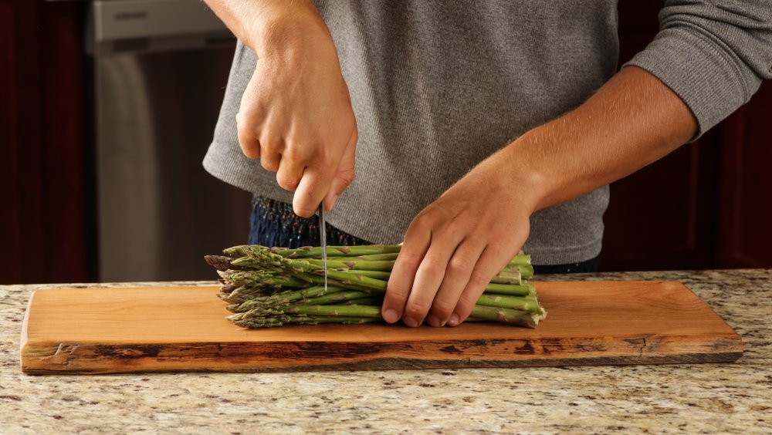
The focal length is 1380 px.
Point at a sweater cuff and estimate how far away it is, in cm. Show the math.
Position in the image: (698, 73)
Opposite edges: (651, 42), (741, 104)
Size in the image = sqrt((741 - 651)**2 + (104 - 42)**2) = 109 px
True size ~ 9.4 cm
Distance from the camera = focal length * true size / size in the image = 1380 * 9.4 / 109 = 119.0 cm
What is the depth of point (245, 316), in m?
1.058
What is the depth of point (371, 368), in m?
1.026
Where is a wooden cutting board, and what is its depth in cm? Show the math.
Position in the image: (367, 346)
Opposite edges: (21, 341), (734, 335)
Size in the image = sqrt((734 - 21)**2 + (341 - 335)**2) = 713 px
True size ~ 54.2 cm
Distance from the camera = focal length * true size / size in the image = 1380 * 54.2 / 713 = 104.9 cm
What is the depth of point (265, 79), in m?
1.026
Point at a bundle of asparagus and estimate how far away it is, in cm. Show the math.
Position in the image: (349, 286)
Opposite edges: (221, 281), (534, 295)
Size in the image = sqrt((534 - 221)**2 + (295 - 281)**2) = 313 px
True size ~ 24.9 cm
Distance from the camera = focal length * true size / size in the image = 1380 * 24.9 / 313 = 109.8 cm
